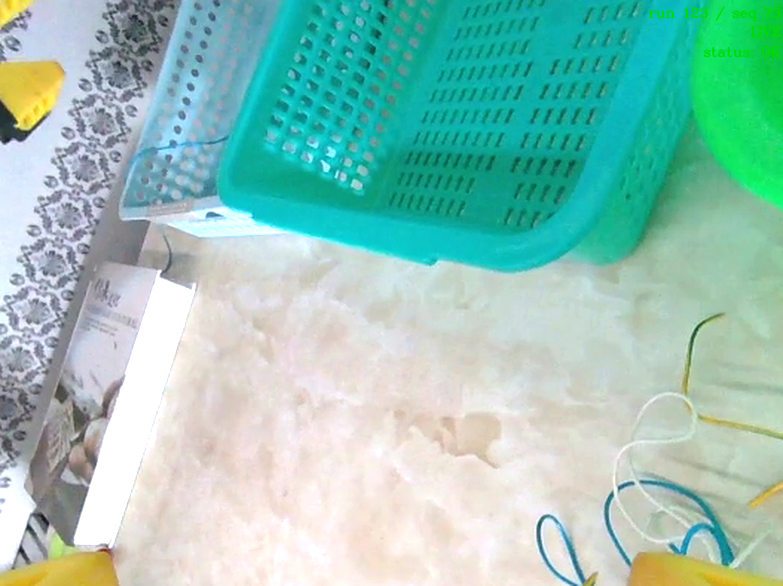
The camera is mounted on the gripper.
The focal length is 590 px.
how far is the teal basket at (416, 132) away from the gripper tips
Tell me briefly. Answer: The separation between the fingertips and the teal basket at (416, 132) measures 36.5 centimetres.
